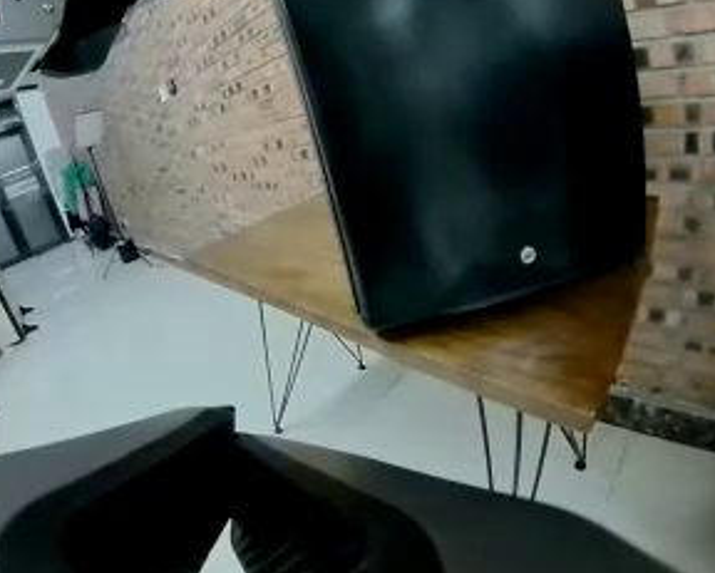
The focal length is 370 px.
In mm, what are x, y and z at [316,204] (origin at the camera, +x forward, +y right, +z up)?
(1210, -127, 266)

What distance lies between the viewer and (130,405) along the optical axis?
5.118ft

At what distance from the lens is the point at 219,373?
1717 millimetres

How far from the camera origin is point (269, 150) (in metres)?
1.581

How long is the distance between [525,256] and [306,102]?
31.8 cm

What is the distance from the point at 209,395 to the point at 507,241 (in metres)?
1.495

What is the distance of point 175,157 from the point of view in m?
2.223

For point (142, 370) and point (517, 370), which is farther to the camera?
point (142, 370)

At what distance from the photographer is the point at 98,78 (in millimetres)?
2510

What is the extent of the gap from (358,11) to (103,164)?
15.019 ft

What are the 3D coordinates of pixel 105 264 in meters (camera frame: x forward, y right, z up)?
(3.755, -2.926, 0.191)

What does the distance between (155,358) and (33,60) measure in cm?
209.9

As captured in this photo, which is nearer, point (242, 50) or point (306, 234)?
point (306, 234)

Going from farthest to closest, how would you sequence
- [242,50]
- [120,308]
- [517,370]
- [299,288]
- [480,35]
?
[120,308] → [242,50] → [299,288] → [517,370] → [480,35]

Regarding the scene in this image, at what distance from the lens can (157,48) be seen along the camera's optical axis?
1714 mm

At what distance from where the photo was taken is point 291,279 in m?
0.743

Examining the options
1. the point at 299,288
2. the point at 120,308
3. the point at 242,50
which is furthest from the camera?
the point at 120,308

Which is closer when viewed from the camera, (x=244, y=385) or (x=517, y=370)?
(x=517, y=370)

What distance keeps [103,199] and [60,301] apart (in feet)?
5.232

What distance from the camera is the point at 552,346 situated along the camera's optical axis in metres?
0.443

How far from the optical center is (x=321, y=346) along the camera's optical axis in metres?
1.760

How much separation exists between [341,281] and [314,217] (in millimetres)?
455

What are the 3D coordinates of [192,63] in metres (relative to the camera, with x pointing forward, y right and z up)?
(1.593, -0.805, 1.161)
